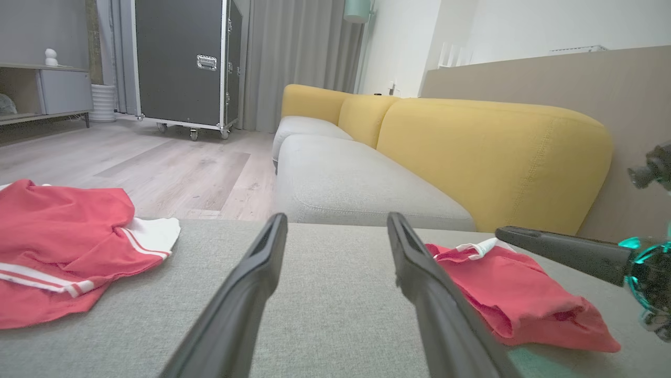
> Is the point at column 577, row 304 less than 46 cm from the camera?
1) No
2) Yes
2) Yes
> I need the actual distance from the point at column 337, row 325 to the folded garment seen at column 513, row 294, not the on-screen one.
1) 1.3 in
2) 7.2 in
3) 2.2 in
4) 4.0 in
2) 7.2 in
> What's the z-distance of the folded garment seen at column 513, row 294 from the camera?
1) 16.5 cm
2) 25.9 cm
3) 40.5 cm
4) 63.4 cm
2) 25.9 cm
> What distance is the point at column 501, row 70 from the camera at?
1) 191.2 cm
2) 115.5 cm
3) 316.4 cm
2) 115.5 cm
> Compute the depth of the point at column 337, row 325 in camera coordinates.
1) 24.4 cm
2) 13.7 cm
1) 24.4 cm
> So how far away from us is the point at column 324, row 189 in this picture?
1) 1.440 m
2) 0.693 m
2) 0.693 m
